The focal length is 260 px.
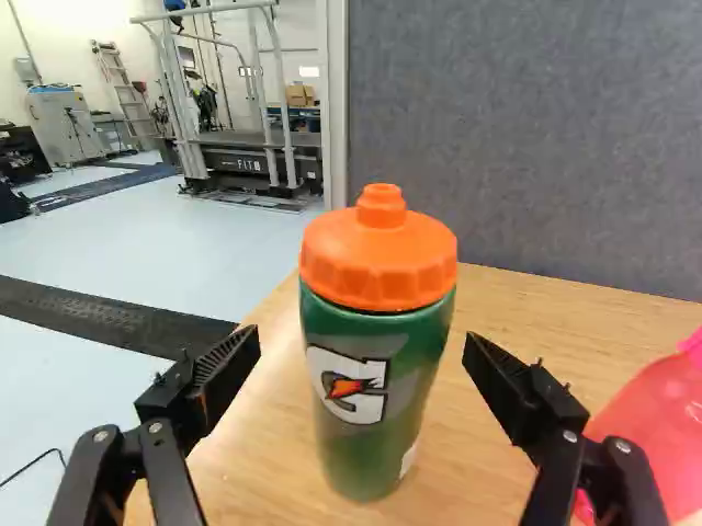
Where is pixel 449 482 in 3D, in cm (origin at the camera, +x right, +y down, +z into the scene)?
(7.1, 16.7, 20.7)

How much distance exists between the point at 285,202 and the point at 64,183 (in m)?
3.376

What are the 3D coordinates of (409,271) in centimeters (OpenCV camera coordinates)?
(2.2, -0.2, 11.6)

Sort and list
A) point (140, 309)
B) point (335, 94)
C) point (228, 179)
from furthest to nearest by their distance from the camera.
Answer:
point (228, 179), point (140, 309), point (335, 94)

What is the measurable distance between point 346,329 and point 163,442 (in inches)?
3.14

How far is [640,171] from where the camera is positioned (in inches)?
14.64

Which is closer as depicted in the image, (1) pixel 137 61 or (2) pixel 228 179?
(2) pixel 228 179

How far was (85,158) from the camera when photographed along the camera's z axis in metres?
4.128

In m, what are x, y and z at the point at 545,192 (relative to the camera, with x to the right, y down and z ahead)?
(0.303, -0.135, 0.423)

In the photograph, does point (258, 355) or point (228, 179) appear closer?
point (258, 355)

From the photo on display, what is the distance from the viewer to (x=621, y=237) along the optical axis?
42.2cm

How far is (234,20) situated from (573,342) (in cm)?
683.9

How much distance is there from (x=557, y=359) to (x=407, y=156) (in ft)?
1.245

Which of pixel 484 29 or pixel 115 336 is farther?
pixel 115 336

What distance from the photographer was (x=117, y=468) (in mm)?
98

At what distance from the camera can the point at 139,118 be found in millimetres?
5148

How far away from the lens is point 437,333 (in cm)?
12.6

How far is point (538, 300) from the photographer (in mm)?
408

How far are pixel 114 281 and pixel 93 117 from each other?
4826 mm

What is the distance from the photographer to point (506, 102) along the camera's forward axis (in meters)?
0.383

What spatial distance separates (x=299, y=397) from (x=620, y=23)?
1.933ft

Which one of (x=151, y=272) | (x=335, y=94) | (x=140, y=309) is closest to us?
(x=335, y=94)

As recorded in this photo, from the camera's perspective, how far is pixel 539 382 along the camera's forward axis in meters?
0.122
